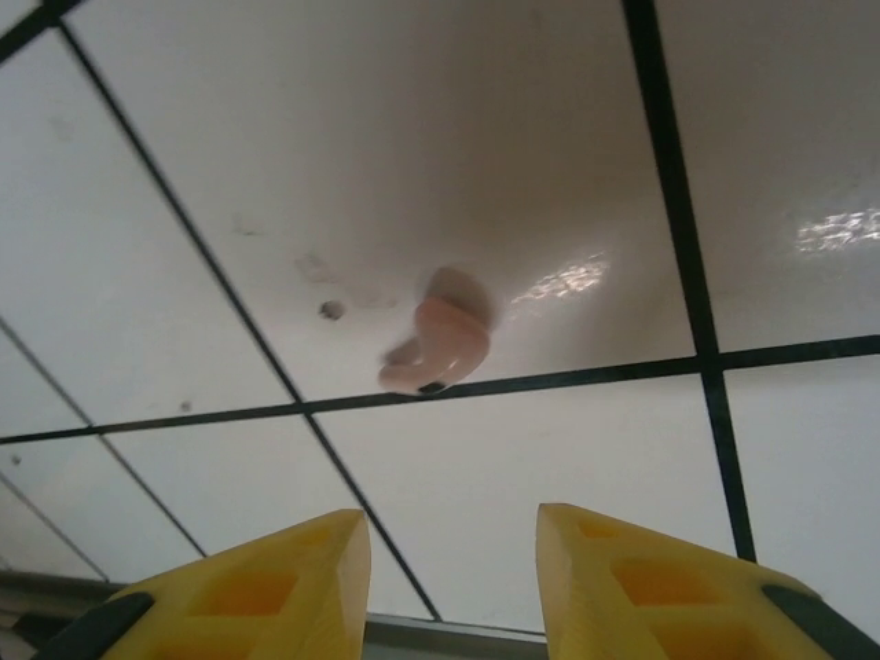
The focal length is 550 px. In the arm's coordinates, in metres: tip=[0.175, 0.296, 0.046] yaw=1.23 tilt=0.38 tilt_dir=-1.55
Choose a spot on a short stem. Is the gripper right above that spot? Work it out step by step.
Short stem: pixel (440, 344)
Going straight down, the gripper lands at: (508, 400)
Gap right in the image ≈ -0.014 m
Gap up in the image ≈ 0.016 m
Image right, in the arm's axes = (cos(yaw), sin(yaw)) = (cos(1.23), sin(1.23)) = (0.334, 0.942)
Image up, in the arm's axes = (-sin(yaw), cos(yaw)) = (-0.942, 0.334)
Move = gap right × image right + gap up × image up = -0.014 × (0.334, 0.942) + 0.016 × (-0.942, 0.334) = (-0.020, -0.008) m
Target = tip + move = (0.175, 0.296) + (-0.020, -0.008) = (0.155, 0.288) m
Distance to move = √((-0.020)² + (-0.008)²) = 0.022 m
Lined up (within 0.02 m)? 0.022 ≥ 0.02, so no
